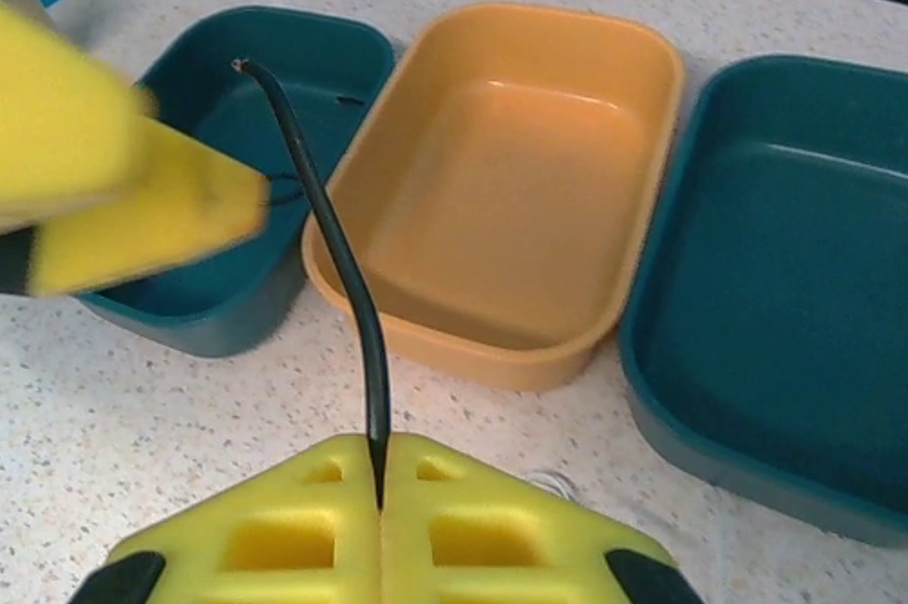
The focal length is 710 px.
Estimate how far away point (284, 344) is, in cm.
40.8
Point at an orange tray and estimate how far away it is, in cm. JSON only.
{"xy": [496, 181], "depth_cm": 45.2}
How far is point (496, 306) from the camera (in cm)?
39.7
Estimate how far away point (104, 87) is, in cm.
8.6
